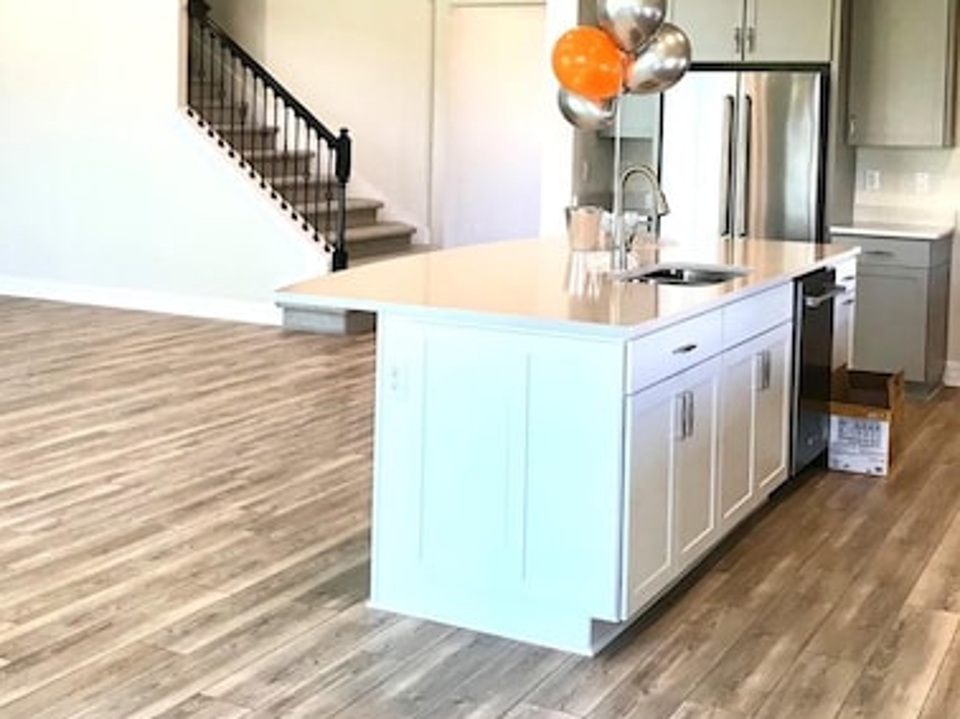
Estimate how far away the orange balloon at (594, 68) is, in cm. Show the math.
Edges: (588, 24), (589, 100)
True size ≈ 27.4 cm
Size in the image = √((589 - 588)² + (100 - 24)²) = 76 px
Focal length ≈ 1290 px
Depth = focal length · true size / size in the image = 1290 · 27.4 / 76 = 465.1 cm
